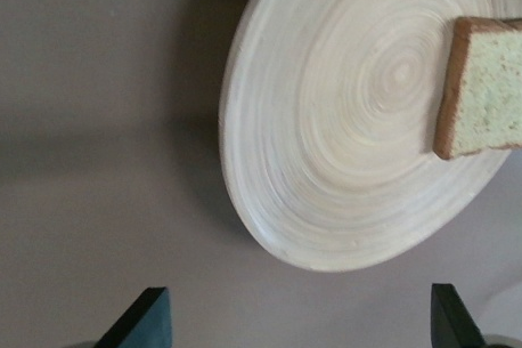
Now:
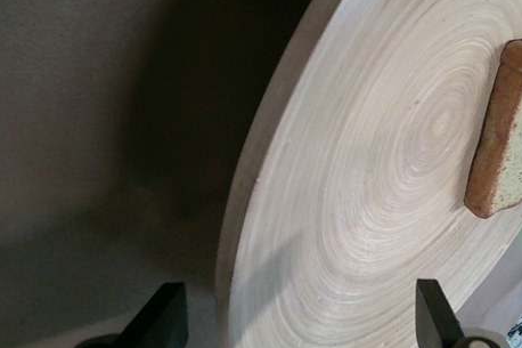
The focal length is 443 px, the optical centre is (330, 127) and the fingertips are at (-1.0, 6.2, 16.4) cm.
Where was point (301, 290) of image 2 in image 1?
[284, 165]
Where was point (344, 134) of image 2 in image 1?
[313, 57]
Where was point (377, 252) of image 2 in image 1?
[351, 167]
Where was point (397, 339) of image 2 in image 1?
[367, 243]
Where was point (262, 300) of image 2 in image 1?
[251, 151]
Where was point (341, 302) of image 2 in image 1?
[317, 193]
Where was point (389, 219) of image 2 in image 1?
[360, 142]
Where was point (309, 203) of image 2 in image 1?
[287, 99]
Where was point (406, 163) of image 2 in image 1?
[372, 98]
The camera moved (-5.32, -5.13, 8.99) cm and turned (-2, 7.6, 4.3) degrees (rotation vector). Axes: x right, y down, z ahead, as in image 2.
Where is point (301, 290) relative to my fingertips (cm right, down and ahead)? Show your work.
In image 1: (284, 165)
Lens distortion: small
Corrected for the turn = (284, 165) rotated by (2, -7.6, -4.3) degrees = (226, 156)
Disparity in y = 156 - 290 = -134 px
Pixels from centre = 156 - 127 = 29 px
Depth = (focal length * move down - pixels from centre * move ahead) / disparity = (443 * (-5.13) - 29 * 8.99) / (-134) = (-2272.59 - 260.71) / (-134) = -2533.3 / (-134) = 18.9 cm
Right of the camera = (x - centre x) * depth / focal length = (301 - 330) * 18.9 / 443 = -1.2 cm
Down from the camera = (y - centre y) * depth / focal length = (290 - 127) * 18.9 / 443 = 7.0 cm
Offset = (right, down, depth) - fingertips = (-1.2, 7.0, 18.9) - (-1.0, 6.2, 16.4) = (-0.2, 0.8, 2.5) cm
Between the fingers? no
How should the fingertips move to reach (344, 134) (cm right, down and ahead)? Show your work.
In image 1: (313, 57)
Lens distortion: small
Corrected for the turn = (313, 57) rotated by (2, -7.6, -4.3) degrees = (247, 44)
Disparity in x = 247 - 344 = -97 px
Pixels from centre = 247 - 330 = -83 px
Depth = (focal length * move right - pixels from centre * move ahead) / disparity = (443 * (-5.32) - (-83) * 8.99) / (-97) = (-2356.76 - (-746.17)) / (-97) = -1610.59 / (-97) = 16.6 cm
Right of the camera = (x - centre x) * depth / focal length = (344 - 330) * 16.6 / 443 = 0.5 cm
Down from the camera = (y - centre y) * depth / focal length = (134 - 127) * 16.6 / 443 = 0.3 cm
Offset = (right, down, depth) - fingertips = (0.5, 0.3, 16.6) - (-1.0, 6.2, 16.4) = (1.5, -5.9, 0.2) cm
Between the fingers? no
